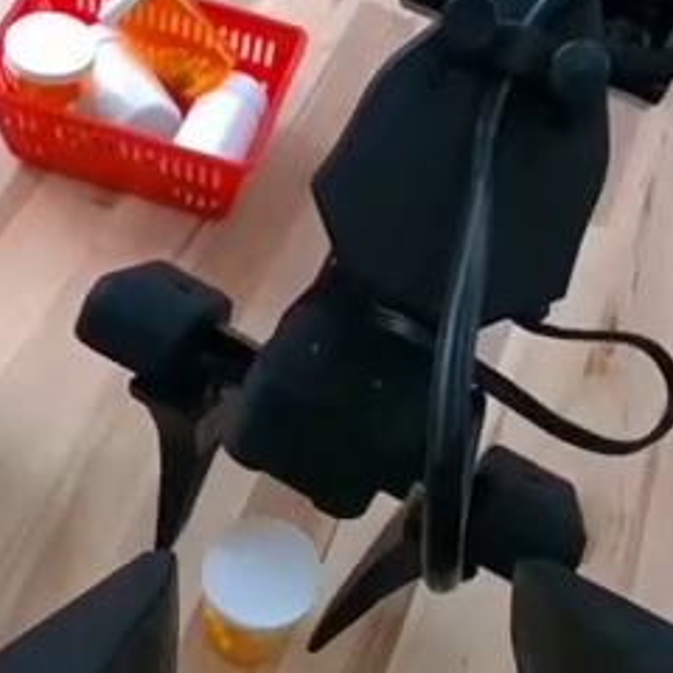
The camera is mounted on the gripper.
Q: Which object has less sideways clearance from the picture's right border, the white cap located at (49, 43) or the pill bottle located at (152, 15)?
A: the pill bottle
Q: In the camera image, which way should you not move to go from the pill bottle located at (152, 15) toward the white cap located at (49, 43), right or left?
A: right
Q: Cropping away the half of the image with the part of the basket located at (60, 141), which half would be kept, left or right?
A: right
